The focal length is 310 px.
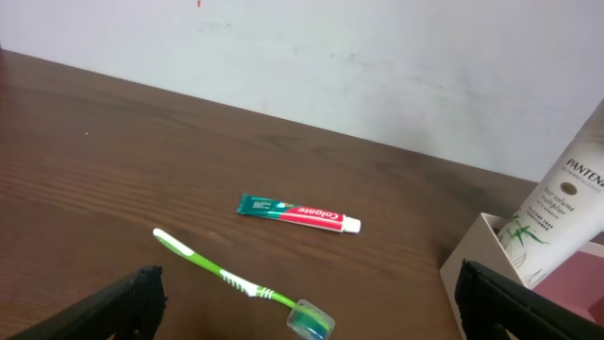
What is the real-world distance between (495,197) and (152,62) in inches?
26.94

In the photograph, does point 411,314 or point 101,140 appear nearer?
point 411,314

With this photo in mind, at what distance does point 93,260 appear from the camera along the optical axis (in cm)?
26.7

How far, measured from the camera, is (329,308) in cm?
28.4

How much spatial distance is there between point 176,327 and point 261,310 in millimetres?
69

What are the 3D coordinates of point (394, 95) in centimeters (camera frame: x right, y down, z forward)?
(17.2, -14.2, 58.1)

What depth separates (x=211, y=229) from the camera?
0.329 meters

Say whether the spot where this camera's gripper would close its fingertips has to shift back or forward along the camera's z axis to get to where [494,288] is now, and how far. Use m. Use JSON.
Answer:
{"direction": "back", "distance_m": 0.019}

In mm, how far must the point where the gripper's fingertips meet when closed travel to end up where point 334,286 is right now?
228

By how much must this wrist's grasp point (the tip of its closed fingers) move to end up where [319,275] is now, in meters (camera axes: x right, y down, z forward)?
(0.016, 0.073, 0.218)

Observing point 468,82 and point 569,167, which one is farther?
point 468,82

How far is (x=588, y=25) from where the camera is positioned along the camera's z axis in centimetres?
50.2

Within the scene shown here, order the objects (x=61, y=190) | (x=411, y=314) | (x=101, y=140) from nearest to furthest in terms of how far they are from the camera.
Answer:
(x=411, y=314), (x=61, y=190), (x=101, y=140)

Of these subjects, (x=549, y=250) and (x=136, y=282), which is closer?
(x=136, y=282)

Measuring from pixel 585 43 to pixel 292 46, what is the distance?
0.501 metres

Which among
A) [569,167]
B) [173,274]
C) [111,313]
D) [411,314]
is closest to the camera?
[111,313]

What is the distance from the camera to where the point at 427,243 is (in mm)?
399

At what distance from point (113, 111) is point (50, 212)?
240 millimetres

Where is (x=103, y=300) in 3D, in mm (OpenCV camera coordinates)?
(-46, 30, 70)

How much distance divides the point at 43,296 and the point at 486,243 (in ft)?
1.219

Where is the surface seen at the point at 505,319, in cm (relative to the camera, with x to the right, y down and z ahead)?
(4.8, 3.6, 7.3)

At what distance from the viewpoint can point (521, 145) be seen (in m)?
0.620

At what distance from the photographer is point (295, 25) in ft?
1.732

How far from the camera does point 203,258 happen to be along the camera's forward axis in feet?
0.943

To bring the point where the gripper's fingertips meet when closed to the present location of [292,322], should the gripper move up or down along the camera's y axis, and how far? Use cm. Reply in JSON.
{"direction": "down", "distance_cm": 9.3}

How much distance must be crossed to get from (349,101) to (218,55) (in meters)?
0.259

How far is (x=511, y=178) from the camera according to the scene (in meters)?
0.651
